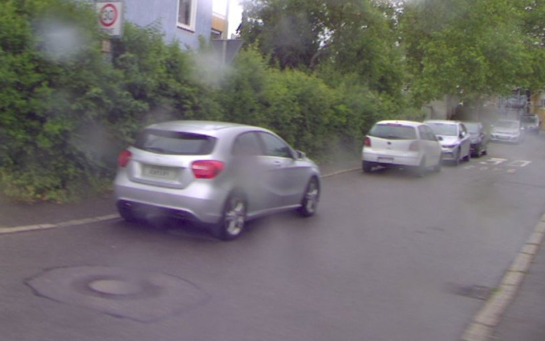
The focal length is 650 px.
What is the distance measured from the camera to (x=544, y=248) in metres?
10.1

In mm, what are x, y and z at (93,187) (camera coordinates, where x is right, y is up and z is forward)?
(-2920, -276, 10437)

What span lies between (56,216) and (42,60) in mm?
2172

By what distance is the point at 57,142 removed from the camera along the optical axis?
9.63m

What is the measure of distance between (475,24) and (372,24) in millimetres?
29253

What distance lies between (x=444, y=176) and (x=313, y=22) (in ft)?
36.4

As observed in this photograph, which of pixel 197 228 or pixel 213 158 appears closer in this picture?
pixel 213 158

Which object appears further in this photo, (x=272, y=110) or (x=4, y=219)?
(x=272, y=110)

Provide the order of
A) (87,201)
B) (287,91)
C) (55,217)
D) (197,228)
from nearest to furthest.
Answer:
1. (55,217)
2. (197,228)
3. (87,201)
4. (287,91)

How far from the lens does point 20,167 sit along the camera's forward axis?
945 centimetres

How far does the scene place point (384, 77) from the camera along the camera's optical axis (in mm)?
28528

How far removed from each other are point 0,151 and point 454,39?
1617 inches

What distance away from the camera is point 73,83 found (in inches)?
380

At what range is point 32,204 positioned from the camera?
9152 millimetres

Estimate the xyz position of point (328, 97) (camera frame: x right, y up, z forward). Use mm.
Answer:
(1549, 2000, 18973)

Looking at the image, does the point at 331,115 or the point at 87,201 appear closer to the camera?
the point at 87,201

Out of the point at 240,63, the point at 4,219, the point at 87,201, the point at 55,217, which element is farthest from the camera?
the point at 240,63

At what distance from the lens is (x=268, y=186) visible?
30.7ft

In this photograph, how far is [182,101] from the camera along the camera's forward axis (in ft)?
41.5

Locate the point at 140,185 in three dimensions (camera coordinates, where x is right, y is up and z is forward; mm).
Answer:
(-1721, -194, 8427)

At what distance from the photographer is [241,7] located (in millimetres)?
26456

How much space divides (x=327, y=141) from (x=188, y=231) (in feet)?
40.8

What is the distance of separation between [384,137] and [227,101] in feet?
19.2
